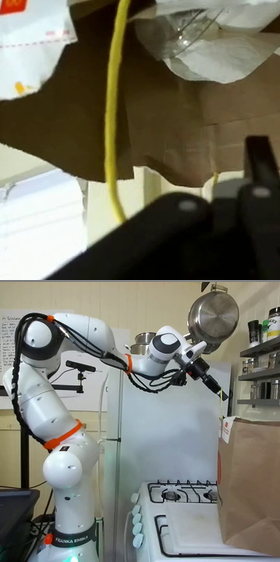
Depth comparison of pixel (57,3) and pixel (234,90): the farther is pixel (234,90).
From the lens, pixel (77,157) is about 38.0 cm away.
In this photo, of pixel (242,122) and pixel (134,7), the one closer to the camera is pixel (134,7).
